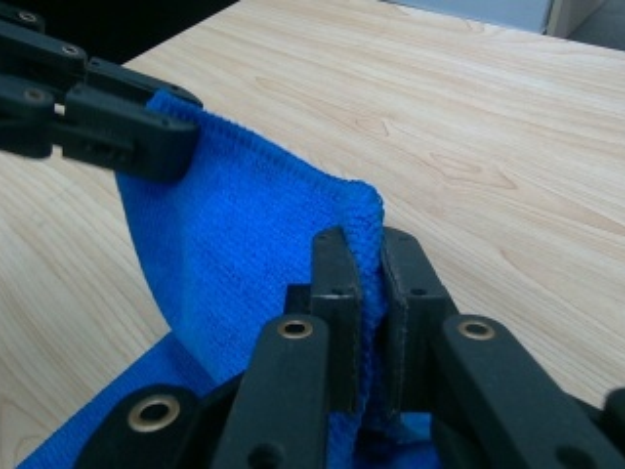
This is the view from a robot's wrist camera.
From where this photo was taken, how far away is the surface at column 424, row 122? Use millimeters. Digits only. 318
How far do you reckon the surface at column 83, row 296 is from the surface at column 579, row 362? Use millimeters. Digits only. 273
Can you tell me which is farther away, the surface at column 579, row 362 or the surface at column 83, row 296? surface at column 83, row 296
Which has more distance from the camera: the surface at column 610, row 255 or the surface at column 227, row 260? surface at column 610, row 255
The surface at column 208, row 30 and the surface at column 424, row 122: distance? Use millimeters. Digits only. 304
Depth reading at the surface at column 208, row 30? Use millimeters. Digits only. 487
